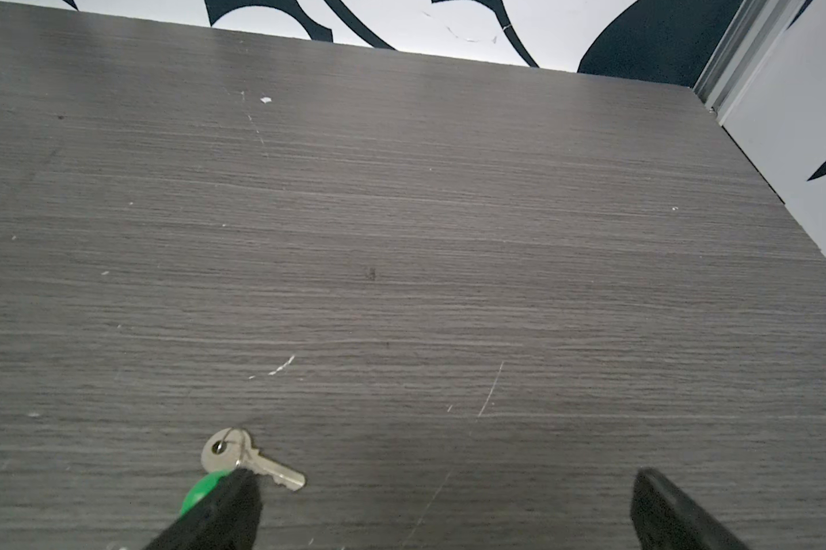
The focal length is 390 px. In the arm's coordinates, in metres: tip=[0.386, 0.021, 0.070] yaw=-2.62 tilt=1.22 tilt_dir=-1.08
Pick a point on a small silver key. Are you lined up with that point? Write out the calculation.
Small silver key: at (228, 451)
Where the gripper would land if lowered straight down: (439, 536)
Gap right in the image ≈ -0.080 m
Gap up in the image ≈ 0.022 m
Image right, in the arm's axes = (cos(yaw), sin(yaw)) = (cos(-2.62), sin(-2.62)) = (-0.867, -0.498)
Image up, in the arm's axes = (-sin(yaw), cos(yaw)) = (0.498, -0.867)
Move = gap right × image right + gap up × image up = -0.080 × (-0.867, -0.498) + 0.022 × (0.498, -0.867) = (0.080, 0.021) m
New position = tip + move = (0.386, 0.021) + (0.080, 0.021) = (0.466, 0.042) m
Distance to move = √(0.080² + 0.021²) = 0.083 m
Lined up (within 0.02 m)? 0.083 ≥ 0.02, so no
